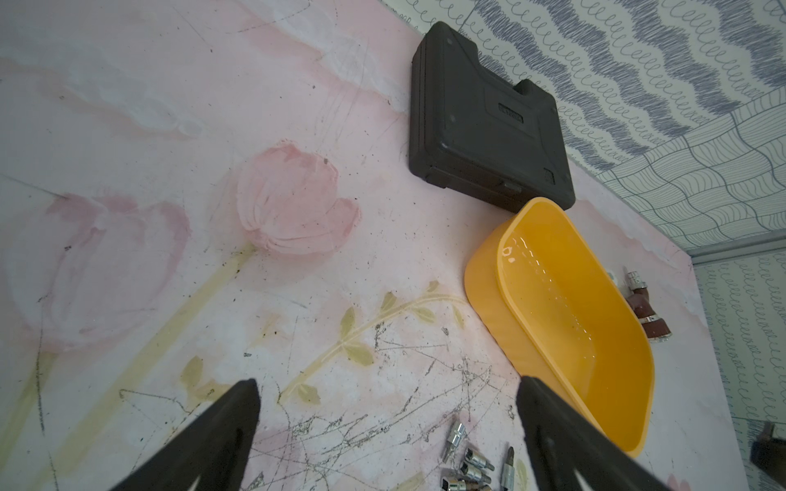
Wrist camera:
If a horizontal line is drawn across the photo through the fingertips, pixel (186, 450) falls below it.
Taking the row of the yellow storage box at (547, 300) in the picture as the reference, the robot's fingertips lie below it.
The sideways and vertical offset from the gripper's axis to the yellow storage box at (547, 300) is 22 cm right and 15 cm down.
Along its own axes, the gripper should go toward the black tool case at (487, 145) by 11 cm right and 4 cm up.
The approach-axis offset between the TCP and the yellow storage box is 24 cm.
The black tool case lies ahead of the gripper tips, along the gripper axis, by 26 cm.
